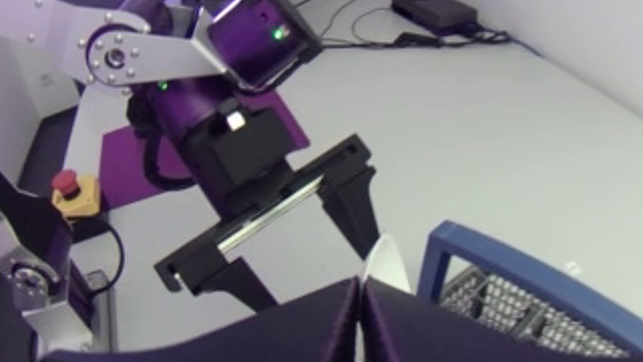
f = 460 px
**From the viewpoint of this shot, is the spot at (493, 131) under 100cm away? Reply YES or NO.**
YES

**From the viewpoint of this shot, is the spot at (583, 270) under 19cm away? Reply YES or NO.**
NO

**From the viewpoint of this shot, is the spot at (455, 179) under 100cm away? Reply YES or NO.**
YES

**From the viewpoint of this shot, is the spot at (541, 336) under 50cm away? Reply YES or NO.**
YES

**From the viewpoint of this shot, is the spot at (619, 320) under 10cm away? Reply YES or NO.**
NO

**From the viewpoint of this shot, is the spot at (95, 308) under 20cm away? Reply YES or NO.**
NO

